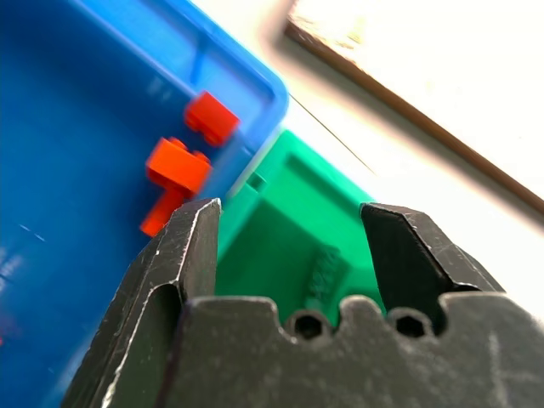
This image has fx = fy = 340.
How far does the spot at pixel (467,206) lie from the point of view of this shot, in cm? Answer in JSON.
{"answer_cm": 29.5}
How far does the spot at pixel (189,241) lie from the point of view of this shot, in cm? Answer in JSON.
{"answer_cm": 7.0}
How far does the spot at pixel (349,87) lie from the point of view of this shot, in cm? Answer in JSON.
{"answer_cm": 26.9}
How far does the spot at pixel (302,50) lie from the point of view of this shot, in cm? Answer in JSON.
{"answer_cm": 26.4}
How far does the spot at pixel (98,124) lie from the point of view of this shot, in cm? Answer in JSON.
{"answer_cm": 20.2}
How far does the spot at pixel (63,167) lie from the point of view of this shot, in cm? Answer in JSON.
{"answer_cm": 19.2}
